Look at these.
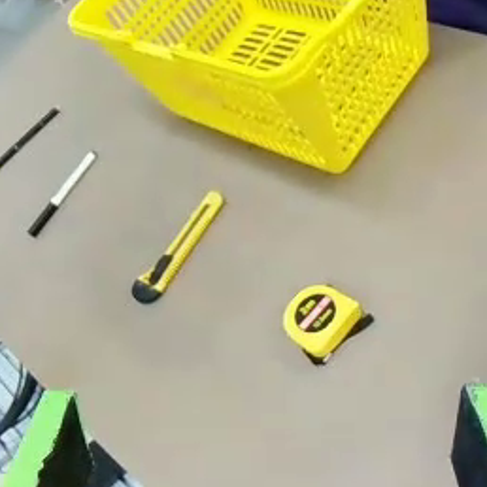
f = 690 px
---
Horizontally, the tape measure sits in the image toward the right.
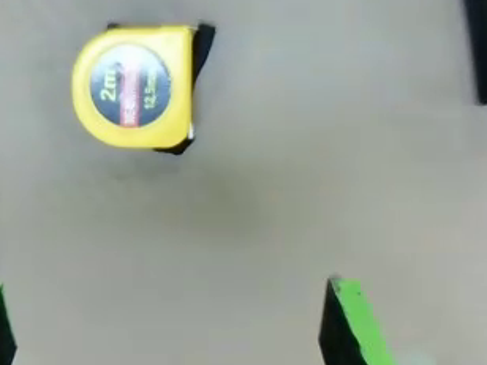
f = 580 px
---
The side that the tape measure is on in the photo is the left.
